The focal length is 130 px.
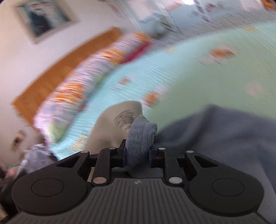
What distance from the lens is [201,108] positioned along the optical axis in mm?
270

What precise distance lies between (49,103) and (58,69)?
0.594 meters

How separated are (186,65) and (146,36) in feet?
3.979

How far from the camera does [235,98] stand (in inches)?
8.72

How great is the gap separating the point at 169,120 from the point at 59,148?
2.079 feet

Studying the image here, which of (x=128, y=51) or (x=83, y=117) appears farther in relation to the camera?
(x=128, y=51)

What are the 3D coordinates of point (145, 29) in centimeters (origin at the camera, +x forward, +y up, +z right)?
(221.2, 169.6, 12.2)

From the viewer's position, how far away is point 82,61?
128.0 centimetres

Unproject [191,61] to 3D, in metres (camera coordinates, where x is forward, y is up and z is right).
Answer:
(0.478, 0.217, 0.216)

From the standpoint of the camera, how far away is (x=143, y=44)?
1360mm

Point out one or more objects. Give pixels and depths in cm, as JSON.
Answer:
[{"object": "long floral pillow", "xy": [83, 79], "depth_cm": 84.3}, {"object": "wooden headboard", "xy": [57, 74], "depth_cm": 107.0}]

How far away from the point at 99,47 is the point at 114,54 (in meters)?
0.564

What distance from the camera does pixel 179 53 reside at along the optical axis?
0.624 meters

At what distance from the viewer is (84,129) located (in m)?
0.573

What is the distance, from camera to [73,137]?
593 millimetres

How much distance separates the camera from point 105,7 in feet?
5.514

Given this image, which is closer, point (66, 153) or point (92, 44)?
point (66, 153)

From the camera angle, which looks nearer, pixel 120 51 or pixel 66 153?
pixel 66 153
